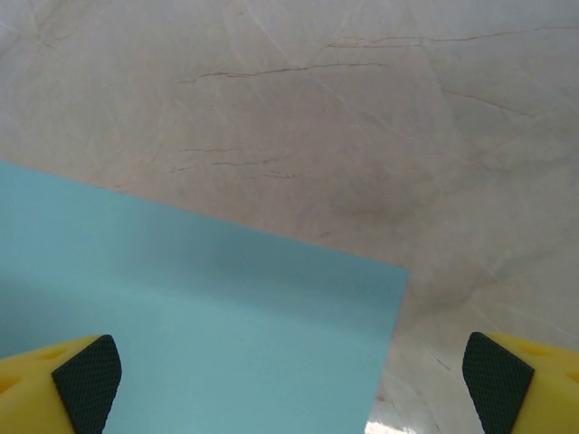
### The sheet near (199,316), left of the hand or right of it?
Left

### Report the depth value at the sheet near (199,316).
5.2 inches

